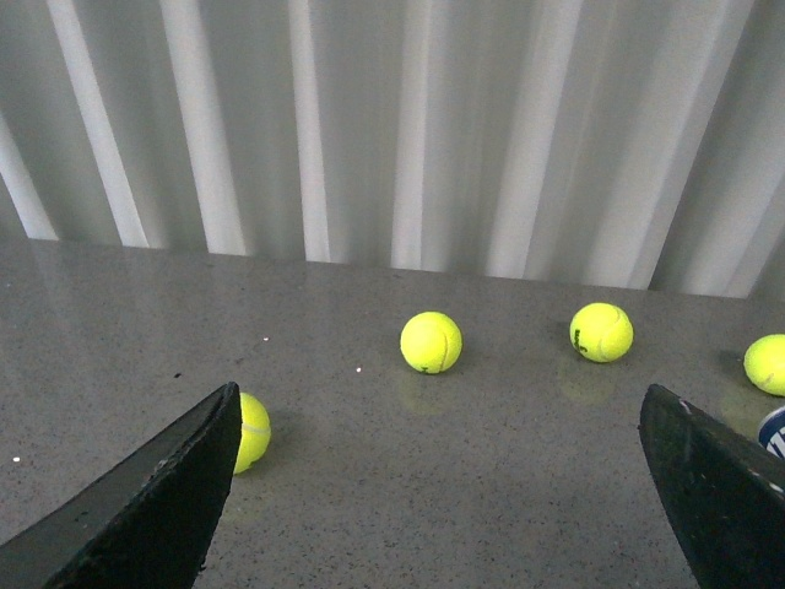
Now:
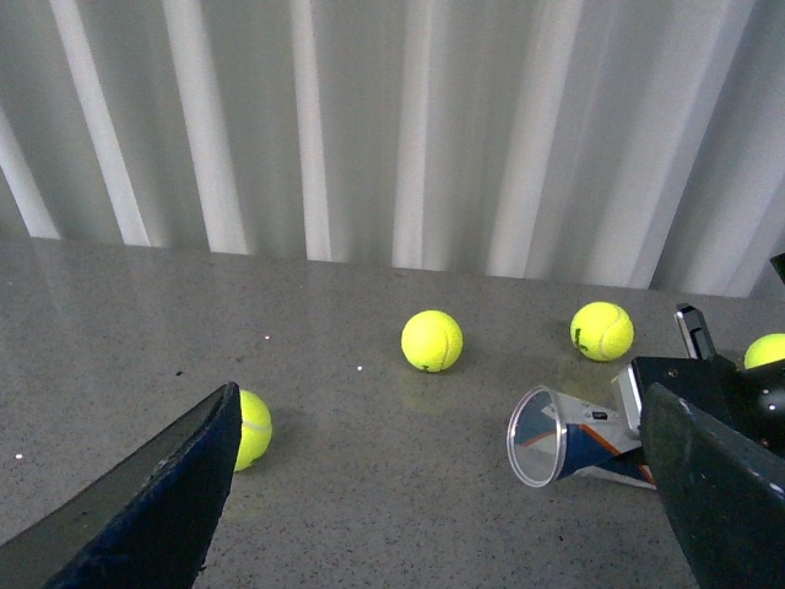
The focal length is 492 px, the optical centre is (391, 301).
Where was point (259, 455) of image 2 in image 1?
[257, 458]
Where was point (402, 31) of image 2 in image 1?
[401, 32]
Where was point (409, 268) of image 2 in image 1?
[408, 269]
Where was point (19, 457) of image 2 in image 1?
[16, 460]
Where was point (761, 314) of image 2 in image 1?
[760, 315]
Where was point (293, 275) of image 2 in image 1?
[292, 276]
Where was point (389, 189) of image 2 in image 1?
[388, 190]
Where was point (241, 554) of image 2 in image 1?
[239, 557]
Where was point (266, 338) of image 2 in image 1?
[265, 339]
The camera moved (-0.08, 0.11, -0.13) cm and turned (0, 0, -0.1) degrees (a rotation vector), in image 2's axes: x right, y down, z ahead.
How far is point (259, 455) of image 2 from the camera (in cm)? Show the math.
In image 1: (257, 458)
Lens distortion: small
With the camera's turn undone = (257, 458) rotated by (0, 0, 0.1) degrees = (257, 458)
Shift in y = 458 - 455 = 3 px, too small to triangulate
Depth by eye ≈ 42.9 cm
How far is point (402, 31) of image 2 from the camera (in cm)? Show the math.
In image 1: (401, 32)
Lens distortion: small
With the camera's turn undone = (401, 32) rotated by (0, 0, 0.1) degrees = (401, 32)
Shift in x = 401 - 402 = -1 px, too small to triangulate
Depth by eye ≈ 58.9 cm
